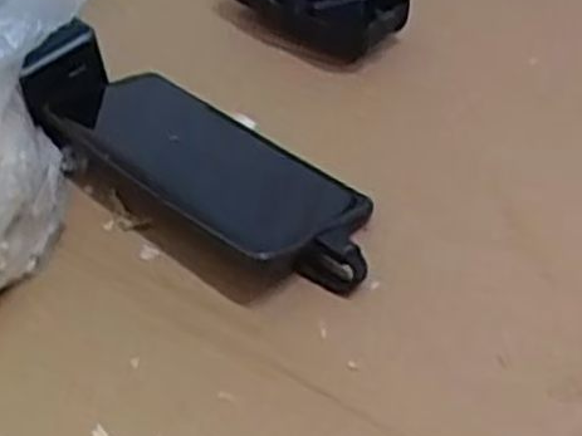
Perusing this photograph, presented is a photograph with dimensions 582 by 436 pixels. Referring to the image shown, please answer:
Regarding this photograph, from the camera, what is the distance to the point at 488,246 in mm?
396

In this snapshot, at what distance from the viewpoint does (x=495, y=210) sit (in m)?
0.407

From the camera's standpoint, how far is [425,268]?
0.393m

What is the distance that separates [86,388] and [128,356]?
2.2 cm

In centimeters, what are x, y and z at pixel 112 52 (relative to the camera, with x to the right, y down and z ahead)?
(-11.1, -10.3, 56.6)

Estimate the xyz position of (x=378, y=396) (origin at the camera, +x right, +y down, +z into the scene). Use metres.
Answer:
(0.034, 0.068, 0.354)

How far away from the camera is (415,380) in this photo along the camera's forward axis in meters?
0.359

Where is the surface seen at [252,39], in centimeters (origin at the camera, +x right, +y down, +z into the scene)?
(-2.2, -10.2, 52.4)

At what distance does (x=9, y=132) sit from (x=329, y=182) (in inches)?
5.73

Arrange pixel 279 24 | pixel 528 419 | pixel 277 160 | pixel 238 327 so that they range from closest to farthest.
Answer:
pixel 528 419 → pixel 238 327 → pixel 277 160 → pixel 279 24

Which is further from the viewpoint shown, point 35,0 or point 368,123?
point 368,123

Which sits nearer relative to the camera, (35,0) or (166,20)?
(35,0)

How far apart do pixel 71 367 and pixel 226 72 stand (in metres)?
0.224

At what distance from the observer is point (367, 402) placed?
1.159ft

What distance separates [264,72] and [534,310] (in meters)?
0.219

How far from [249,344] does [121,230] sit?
0.091 metres

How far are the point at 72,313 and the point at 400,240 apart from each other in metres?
0.146

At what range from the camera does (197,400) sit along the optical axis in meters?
0.358

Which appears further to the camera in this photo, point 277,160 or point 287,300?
point 277,160

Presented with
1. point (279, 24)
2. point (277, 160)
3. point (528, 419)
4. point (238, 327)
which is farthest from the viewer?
point (279, 24)

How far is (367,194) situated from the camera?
0.423m

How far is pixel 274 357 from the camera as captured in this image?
37.2 centimetres

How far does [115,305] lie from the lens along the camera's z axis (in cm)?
39.6
